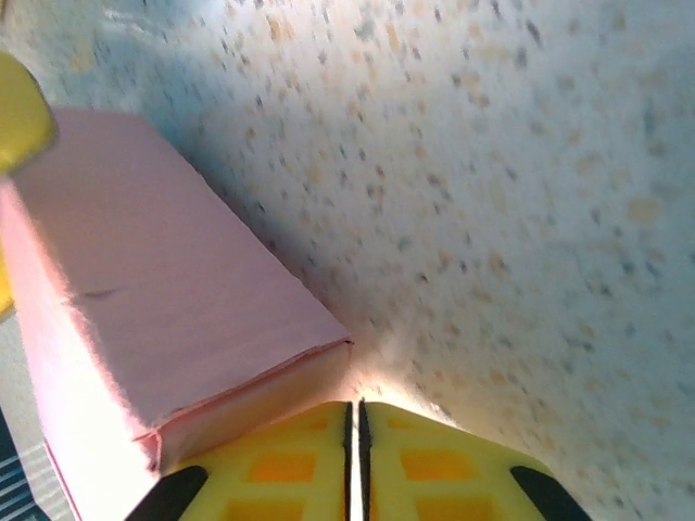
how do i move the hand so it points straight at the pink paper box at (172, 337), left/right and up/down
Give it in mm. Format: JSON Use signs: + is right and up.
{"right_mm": -32, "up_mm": 28}
